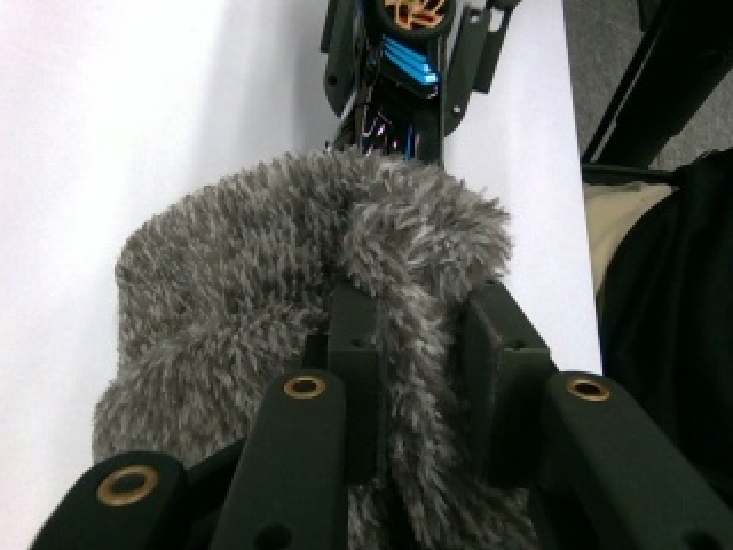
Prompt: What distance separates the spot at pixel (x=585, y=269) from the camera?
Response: 0.200m

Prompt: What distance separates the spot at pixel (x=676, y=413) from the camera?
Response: 0.248m

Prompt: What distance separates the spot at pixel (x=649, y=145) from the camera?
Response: 0.461m

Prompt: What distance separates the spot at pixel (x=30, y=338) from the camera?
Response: 0.175m

